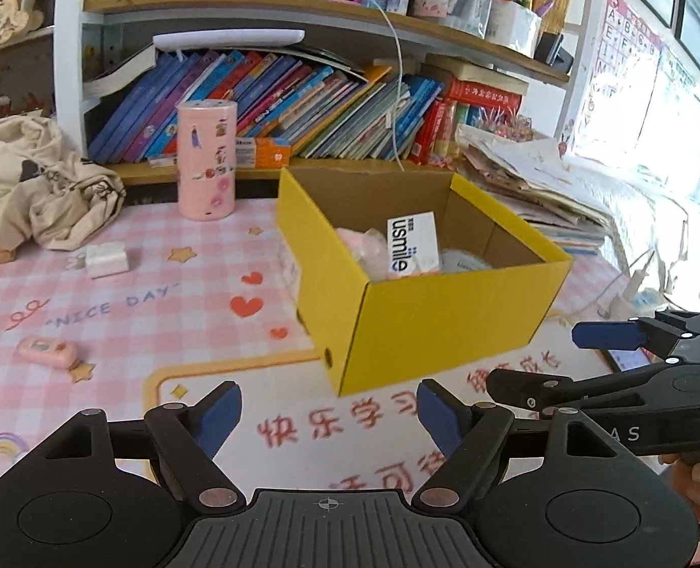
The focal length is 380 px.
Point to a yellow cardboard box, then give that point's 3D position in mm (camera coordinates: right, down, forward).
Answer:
(435, 324), at (68, 32, 292)

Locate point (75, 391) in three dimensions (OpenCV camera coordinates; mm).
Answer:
(-231, 89, 248)

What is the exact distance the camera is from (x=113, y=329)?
0.313 meters

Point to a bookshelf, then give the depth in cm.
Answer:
[279, 104], 58.9 cm

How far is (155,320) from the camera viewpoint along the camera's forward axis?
1.097 ft

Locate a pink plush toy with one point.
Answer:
[362, 248]

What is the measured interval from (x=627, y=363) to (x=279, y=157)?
60.6 centimetres

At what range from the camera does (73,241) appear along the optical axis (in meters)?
0.397

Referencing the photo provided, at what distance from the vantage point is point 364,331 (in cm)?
26.3

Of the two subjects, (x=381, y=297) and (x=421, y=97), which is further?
(x=421, y=97)

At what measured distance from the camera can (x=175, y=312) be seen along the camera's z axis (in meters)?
0.348

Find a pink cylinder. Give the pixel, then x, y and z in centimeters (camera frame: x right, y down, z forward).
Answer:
(206,160), at (-18.6, -16.5, 45.4)

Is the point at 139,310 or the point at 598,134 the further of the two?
the point at 598,134

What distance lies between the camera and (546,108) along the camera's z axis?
0.770m

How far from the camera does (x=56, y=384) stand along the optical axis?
245 millimetres

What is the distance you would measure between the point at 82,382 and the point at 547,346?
1.612 ft

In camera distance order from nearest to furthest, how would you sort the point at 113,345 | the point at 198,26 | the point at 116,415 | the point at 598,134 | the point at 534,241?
the point at 116,415 → the point at 113,345 → the point at 534,241 → the point at 198,26 → the point at 598,134

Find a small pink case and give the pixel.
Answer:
(46, 352)

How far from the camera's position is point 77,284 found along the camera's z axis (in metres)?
0.350

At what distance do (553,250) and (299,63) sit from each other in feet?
1.610

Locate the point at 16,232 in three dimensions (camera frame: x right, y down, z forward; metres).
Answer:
(-0.429, -0.072, 0.344)

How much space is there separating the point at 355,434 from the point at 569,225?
551 mm

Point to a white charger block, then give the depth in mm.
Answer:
(107, 261), 361 mm
